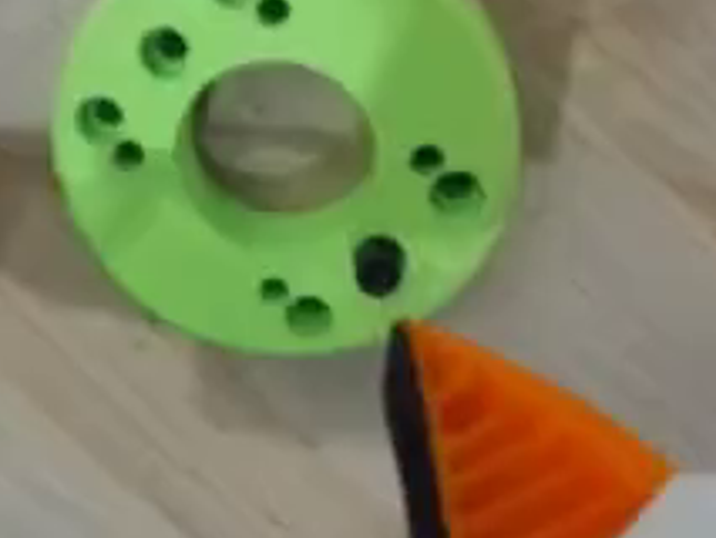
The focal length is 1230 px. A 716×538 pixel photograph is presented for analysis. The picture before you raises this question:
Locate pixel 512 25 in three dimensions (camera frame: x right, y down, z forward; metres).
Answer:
(0.028, -0.046, 0.247)

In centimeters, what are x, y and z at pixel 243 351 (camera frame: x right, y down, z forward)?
(-2.6, 1.9, 27.8)

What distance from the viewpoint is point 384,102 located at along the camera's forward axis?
0.23 metres

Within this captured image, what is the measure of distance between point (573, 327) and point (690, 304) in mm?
23

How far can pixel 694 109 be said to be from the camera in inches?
9.92

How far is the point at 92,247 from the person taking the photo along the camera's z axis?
24.8 centimetres

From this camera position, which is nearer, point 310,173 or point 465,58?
point 465,58

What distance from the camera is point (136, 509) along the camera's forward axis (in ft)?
0.98

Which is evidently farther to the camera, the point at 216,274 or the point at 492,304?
the point at 492,304

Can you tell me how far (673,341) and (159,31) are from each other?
12.3cm

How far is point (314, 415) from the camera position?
0.930 feet

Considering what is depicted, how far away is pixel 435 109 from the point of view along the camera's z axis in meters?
0.23

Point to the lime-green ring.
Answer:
(284,119)

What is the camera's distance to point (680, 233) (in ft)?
0.86

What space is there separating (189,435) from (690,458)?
10.8cm

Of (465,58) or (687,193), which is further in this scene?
(687,193)

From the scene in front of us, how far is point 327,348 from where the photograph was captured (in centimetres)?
25.2

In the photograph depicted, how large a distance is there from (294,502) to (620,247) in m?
0.09
